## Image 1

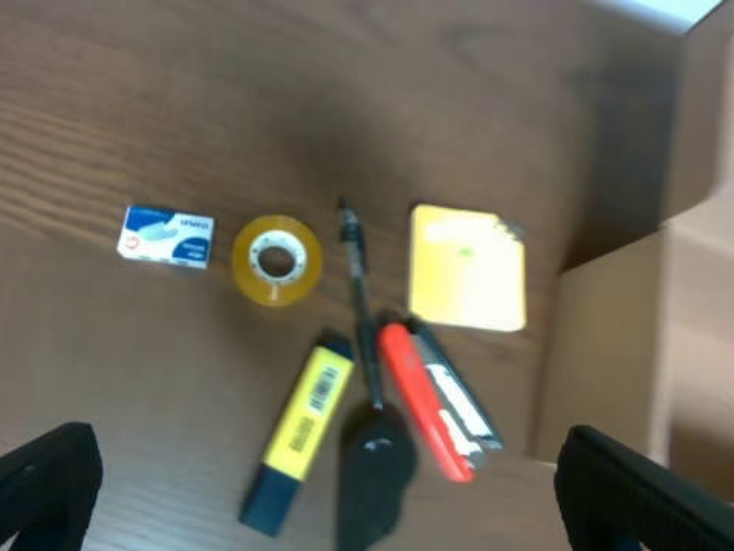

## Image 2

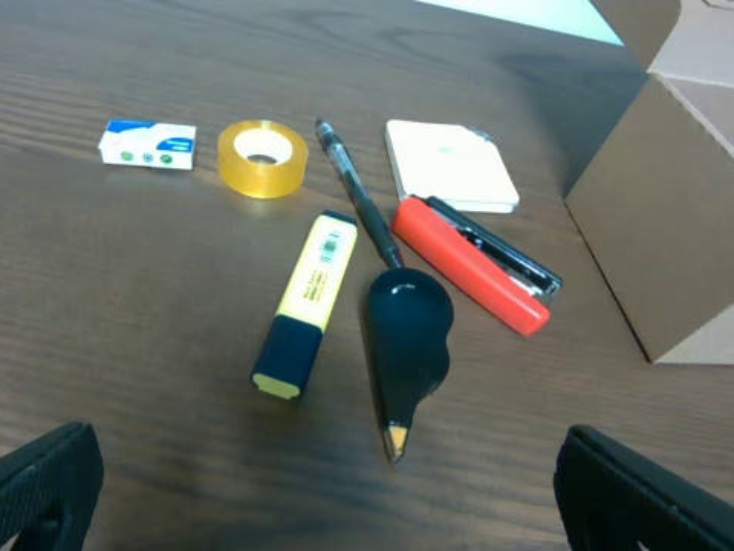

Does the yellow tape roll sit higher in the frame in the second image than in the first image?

yes

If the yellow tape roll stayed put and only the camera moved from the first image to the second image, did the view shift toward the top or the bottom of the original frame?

the bottom

